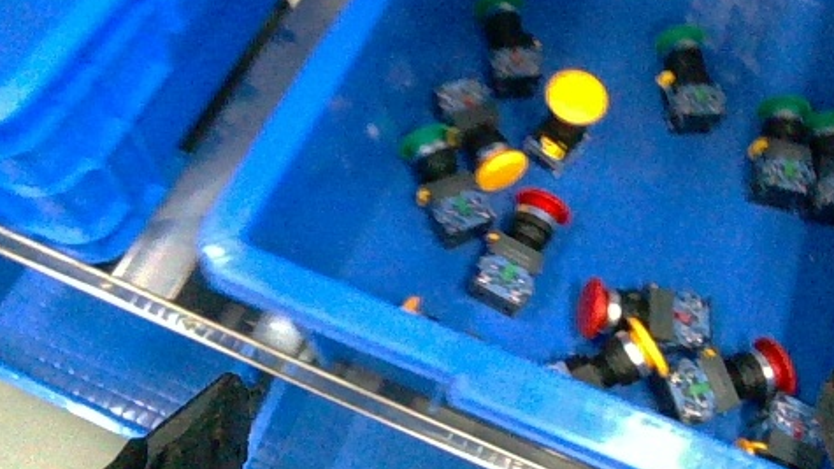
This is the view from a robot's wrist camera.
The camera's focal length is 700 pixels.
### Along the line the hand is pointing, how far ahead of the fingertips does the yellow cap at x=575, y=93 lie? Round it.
34 centimeters

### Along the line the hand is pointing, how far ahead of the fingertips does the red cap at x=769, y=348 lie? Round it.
25 centimeters

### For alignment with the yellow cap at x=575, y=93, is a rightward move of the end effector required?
yes

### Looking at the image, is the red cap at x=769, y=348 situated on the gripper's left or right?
right

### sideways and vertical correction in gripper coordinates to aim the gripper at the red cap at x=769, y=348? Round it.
right: 18 centimeters, down: 19 centimeters

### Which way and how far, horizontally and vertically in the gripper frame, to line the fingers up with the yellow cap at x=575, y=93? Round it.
right: 6 centimeters, down: 7 centimeters

